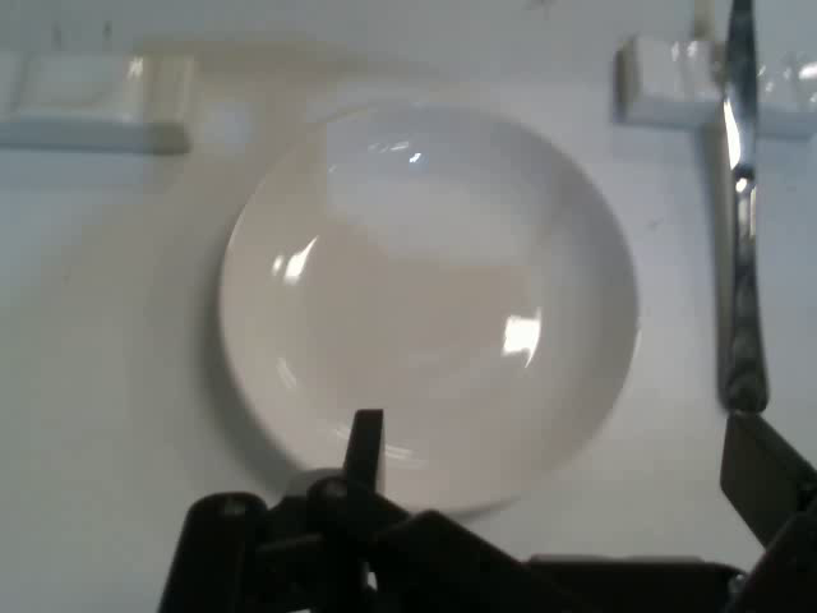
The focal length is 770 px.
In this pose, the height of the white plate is 24 millimeters.
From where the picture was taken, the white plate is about 356 millimeters away.
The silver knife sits 350 millimeters from the camera.
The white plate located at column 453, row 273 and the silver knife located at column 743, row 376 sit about 138 millimeters from each other.
